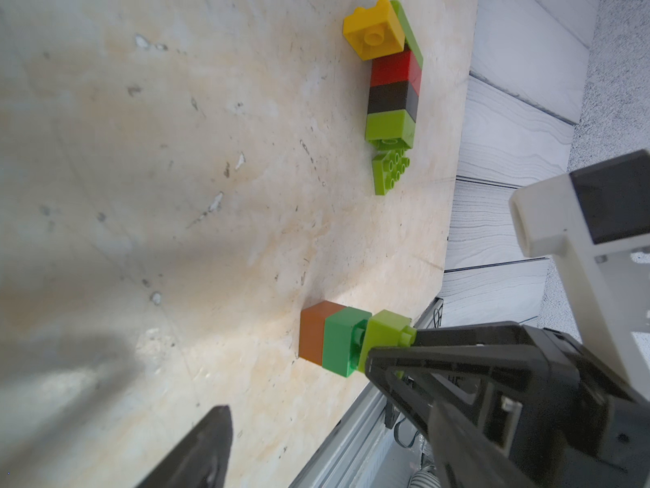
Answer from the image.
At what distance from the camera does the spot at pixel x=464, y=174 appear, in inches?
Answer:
24.9 inches
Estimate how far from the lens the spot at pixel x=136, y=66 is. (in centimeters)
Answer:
8.7 centimeters
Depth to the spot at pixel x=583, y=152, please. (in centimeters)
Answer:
55.3 centimeters
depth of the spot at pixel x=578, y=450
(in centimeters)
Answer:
8.9 centimeters
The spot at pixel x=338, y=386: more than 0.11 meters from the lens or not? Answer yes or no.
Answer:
Yes
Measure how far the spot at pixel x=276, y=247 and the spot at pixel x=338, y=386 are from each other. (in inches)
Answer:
6.1 inches
